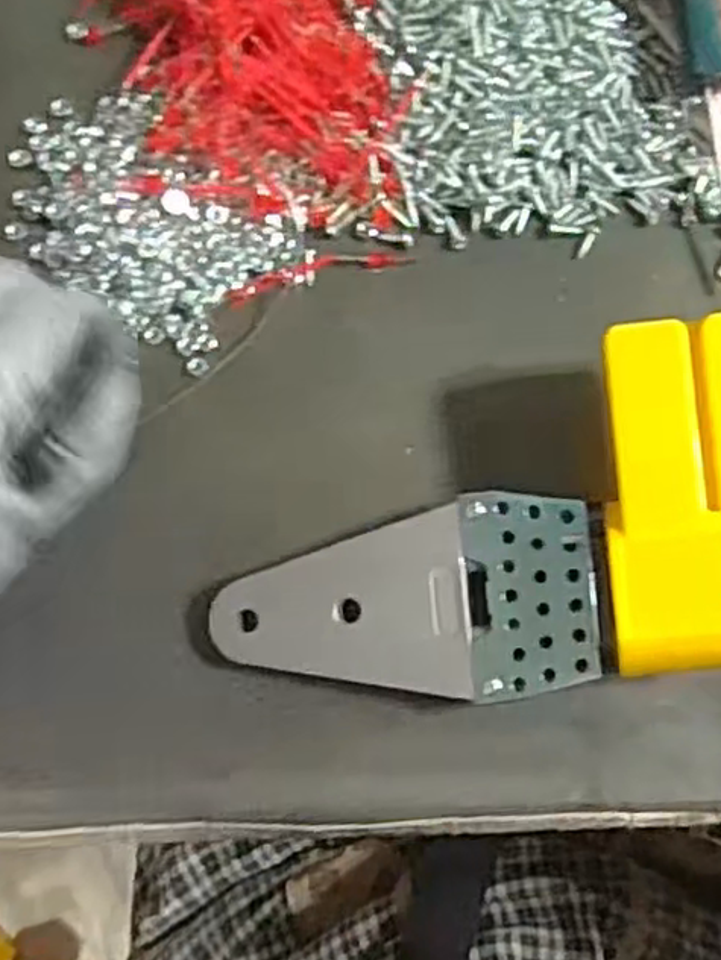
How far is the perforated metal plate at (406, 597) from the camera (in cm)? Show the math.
Endpoints: (206, 614), (600, 595)
Actual size ≈ 13.7 cm
Apparent size = sqrt((600 - 206)^2 + (614 - 595)^2) = 394 px
Focal length ≈ 970 px
Depth = focal length * actual size / apparent size = 970 * 13.7 / 394 = 33.7 cm
